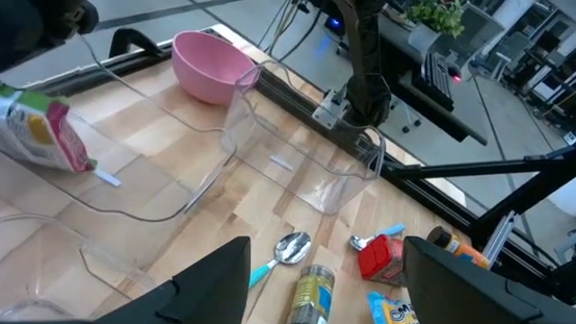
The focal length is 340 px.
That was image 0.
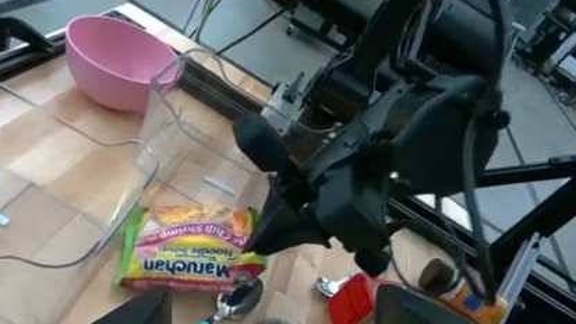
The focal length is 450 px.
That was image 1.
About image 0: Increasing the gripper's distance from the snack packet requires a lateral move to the right.
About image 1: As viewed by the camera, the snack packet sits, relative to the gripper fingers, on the left.
